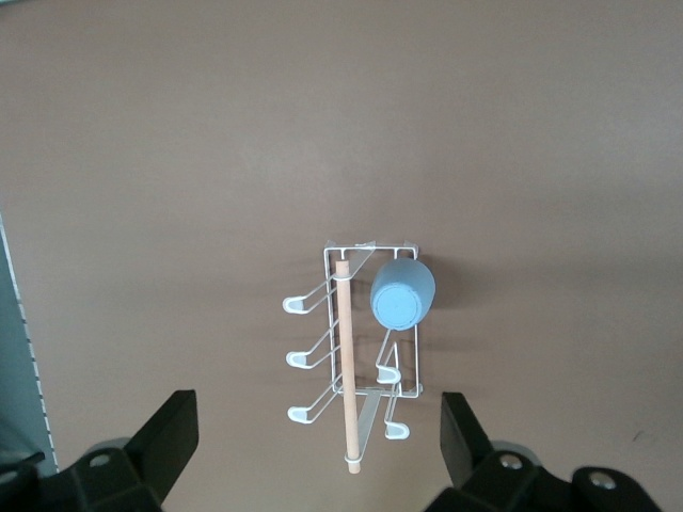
How far off is the spot at (324, 84) from whoever took this picture? (in meters) Digits only.
0.568
How far off is the spot at (285, 217) from whoever took this picture? (in meters) Digits only.
0.619
How far off is the holder at pixel (346, 363) from whoever took this picture? (in meters) Digits only.
0.449
How far off is the cup at pixel (402, 294) from whoever took this picture? (in meters) Digits only.
0.434
How far off is the spot at (598, 447) from whoever took this picture? (in meters) Digits only.
0.579
How far off is the spot at (124, 122) from whoever took this picture? (in meters) Digits only.
0.650
From where this photo was taken, how far away is the spot at (121, 379)? (in meters) Digits only.
0.754
Find the distance between the spot at (100, 166) and the camera. (in meters) Digits only.
0.675
